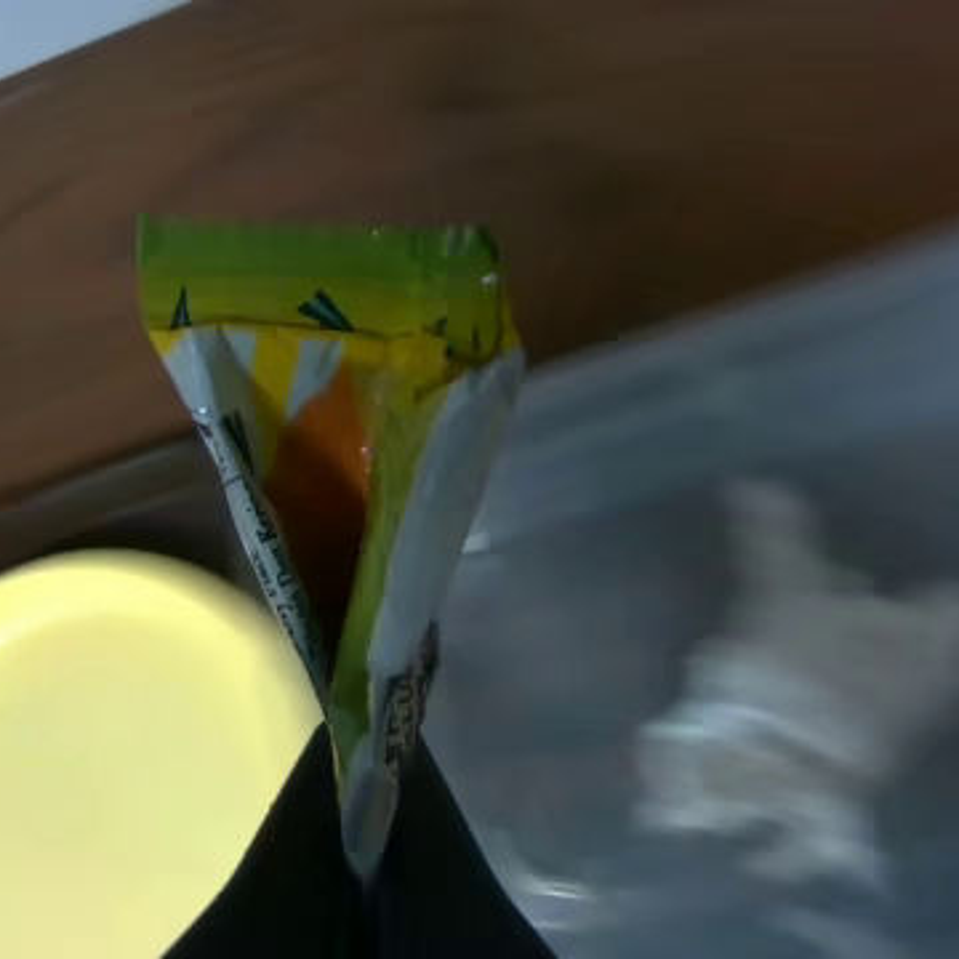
How far away from the fingertips is the snack wrapper in inches?
2.0
